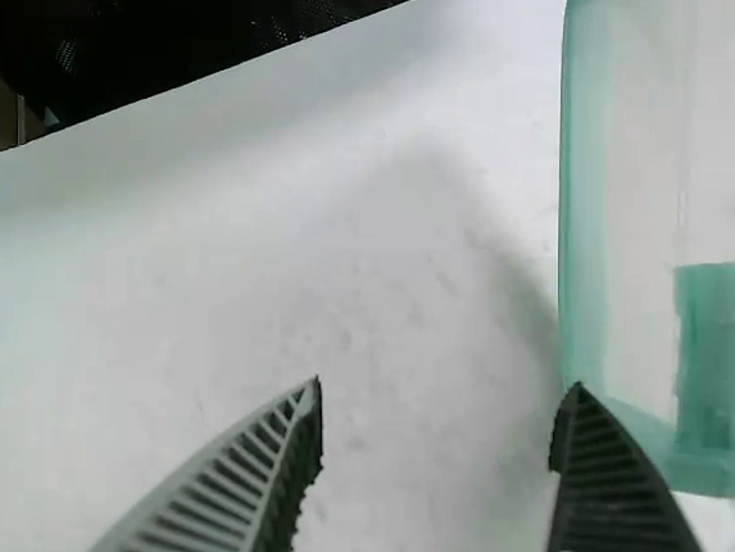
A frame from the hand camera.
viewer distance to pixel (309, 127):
40.1 centimeters.
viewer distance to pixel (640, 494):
9.4 centimeters.
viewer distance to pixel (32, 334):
33.6 centimeters.
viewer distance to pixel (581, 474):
9.9 centimeters.
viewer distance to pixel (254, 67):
44.1 centimeters.
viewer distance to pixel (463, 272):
31.3 centimeters.
